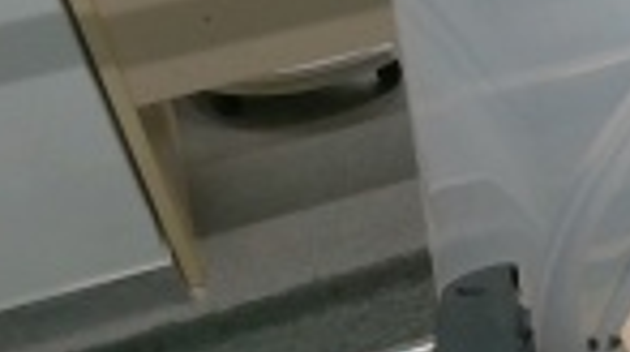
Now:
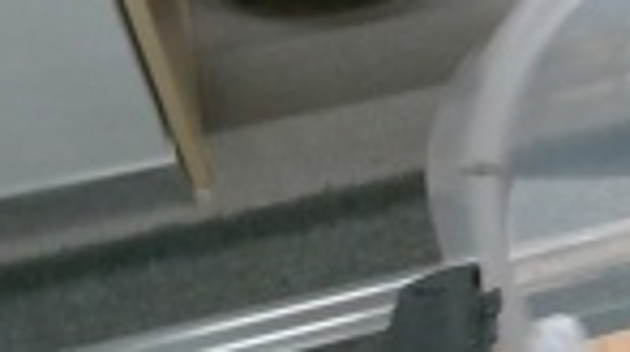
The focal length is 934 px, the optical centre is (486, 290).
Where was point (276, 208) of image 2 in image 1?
[268, 300]
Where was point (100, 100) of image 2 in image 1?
[99, 210]
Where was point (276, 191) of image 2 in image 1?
[267, 284]
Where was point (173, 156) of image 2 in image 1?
[169, 259]
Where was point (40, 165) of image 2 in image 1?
[44, 275]
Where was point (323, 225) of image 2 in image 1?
[313, 312]
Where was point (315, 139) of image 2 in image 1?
[301, 235]
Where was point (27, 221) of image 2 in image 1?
[33, 329]
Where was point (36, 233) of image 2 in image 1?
[42, 341]
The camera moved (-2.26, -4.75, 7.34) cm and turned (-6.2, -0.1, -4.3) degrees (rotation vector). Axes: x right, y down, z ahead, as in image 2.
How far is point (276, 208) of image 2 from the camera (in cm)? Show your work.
In image 1: (268, 300)
Lens distortion: small
With the camera's turn undone = (268, 300) rotated by (6.2, 0.1, 4.3) degrees = (272, 182)
Shift in y = 182 - 208 = -26 px
Pixels from centre = 182 - 290 = -108 px
Depth = (focal length * move down - pixels from centre * move ahead) / shift = (934 * (-4.75) - (-108) * 7.34) / (-26) = (-4436.5 - (-792.72)) / (-26) = -3643.78 / (-26) = 140.1 cm
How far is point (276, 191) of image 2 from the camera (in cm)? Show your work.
In image 1: (267, 284)
Lens distortion: small
With the camera's turn undone = (267, 284) rotated by (6.2, 0.1, 4.3) degrees = (272, 166)
Shift in y = 166 - 191 = -25 px
Pixels from centre = 166 - 290 = -124 px
Depth = (focal length * move down - pixels from centre * move ahead) / shift = (934 * (-4.75) - (-124) * 7.34) / (-25) = (-4436.5 - (-910.16)) / (-25) = -3526.34 / (-25) = 141.1 cm
